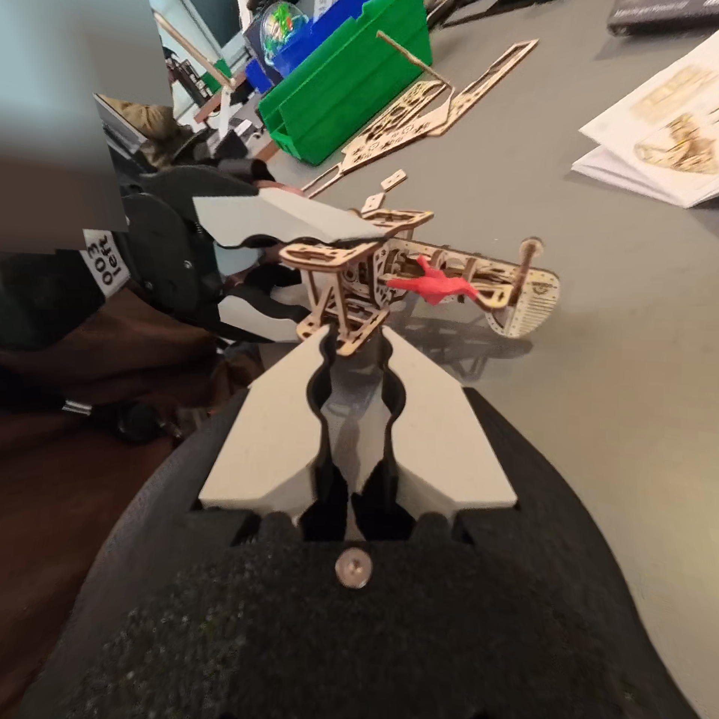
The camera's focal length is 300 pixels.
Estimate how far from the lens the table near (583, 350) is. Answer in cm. about 16.7 centimetres
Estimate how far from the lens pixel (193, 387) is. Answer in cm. about 30.3 centimetres
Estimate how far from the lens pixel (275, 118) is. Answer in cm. about 63.3 centimetres
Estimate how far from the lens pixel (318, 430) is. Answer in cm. about 8.0 centimetres
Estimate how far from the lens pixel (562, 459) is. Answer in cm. about 14.7 centimetres
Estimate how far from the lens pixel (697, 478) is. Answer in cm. about 12.1 centimetres
